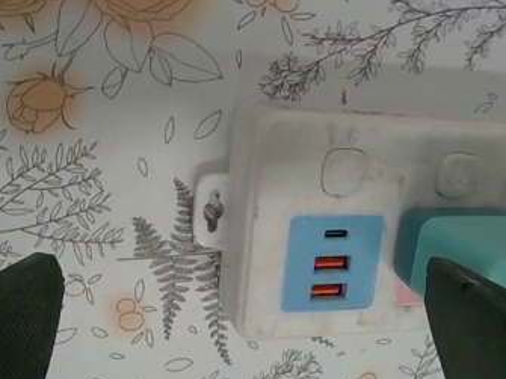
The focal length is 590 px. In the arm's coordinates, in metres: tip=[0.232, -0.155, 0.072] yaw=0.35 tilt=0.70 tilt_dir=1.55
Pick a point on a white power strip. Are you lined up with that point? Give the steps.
White power strip: at (299, 162)
Spot straight below the gripper: (191, 208)
Error right in the image ≈ 0.029 m
Error up in the image ≈ 0.019 m
Image right, in the arm's axes = (cos(yaw), sin(yaw)) = (cos(0.35), sin(0.35)) = (0.939, 0.343)
Image up, in the arm's axes = (-sin(yaw), cos(yaw)) = (-0.343, 0.939)
Move = error right × image right + error up × image up = 0.029 × (0.939, 0.343) + 0.019 × (-0.343, 0.939) = (0.021, 0.028) m
New position = tip + move = (0.232, -0.155) + (0.021, 0.028) = (0.253, -0.127) m
Distance to move = √(0.021² + 0.028²) = 0.035 m
Lined up (within 0.02 m)? 0.035 ≥ 0.02, so no
